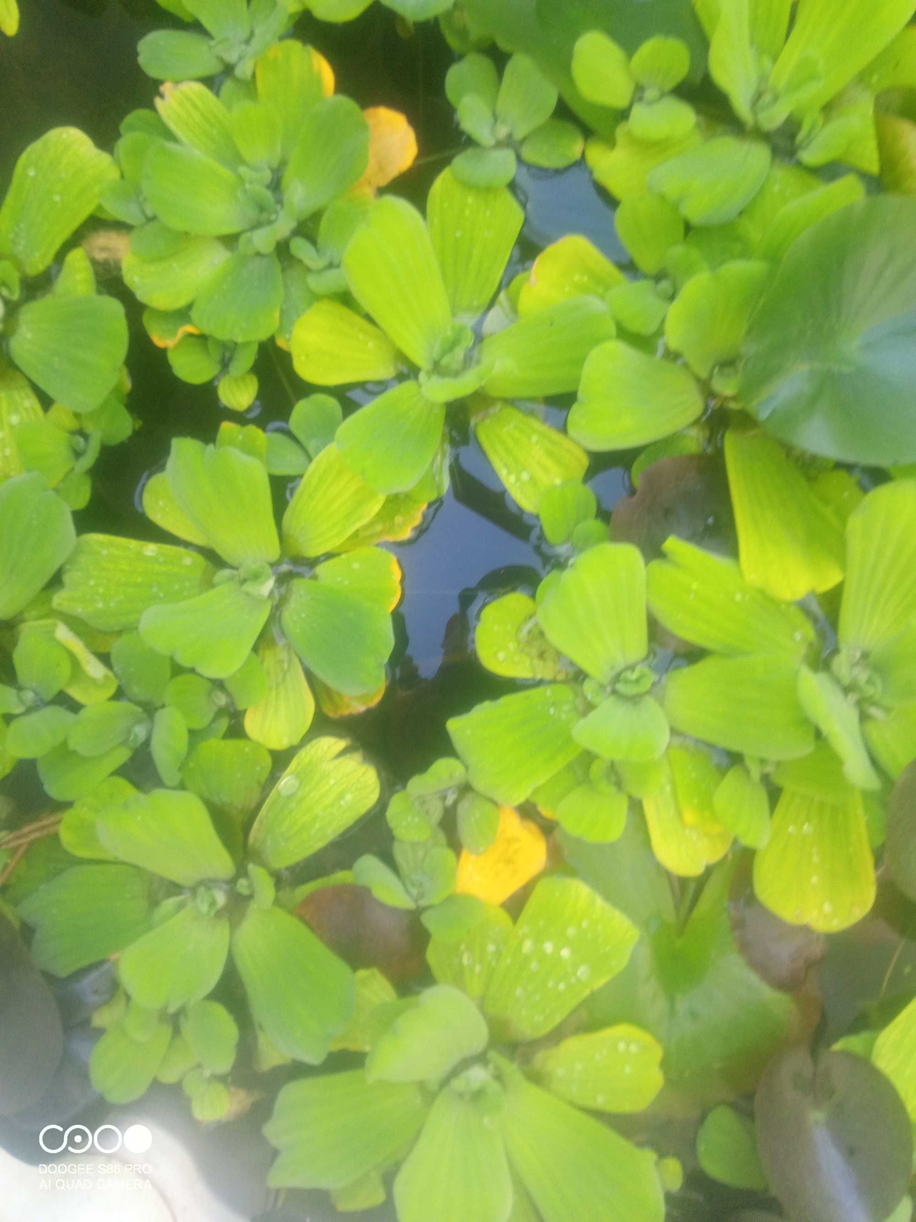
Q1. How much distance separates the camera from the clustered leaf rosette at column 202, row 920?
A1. 41.4 centimeters

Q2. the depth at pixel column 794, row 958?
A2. 41.3 centimeters

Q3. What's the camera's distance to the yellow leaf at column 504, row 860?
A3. 41.4 centimeters

